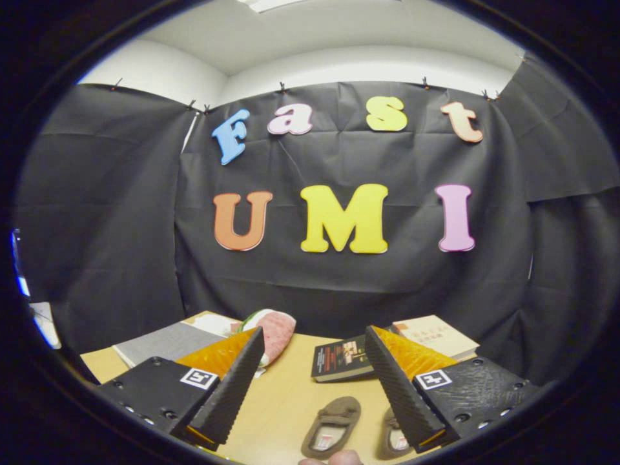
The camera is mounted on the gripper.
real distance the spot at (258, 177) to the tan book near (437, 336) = 103.2 centimetres
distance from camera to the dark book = 46.3 centimetres
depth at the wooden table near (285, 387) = 39.7 centimetres
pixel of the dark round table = can't see any dark round table
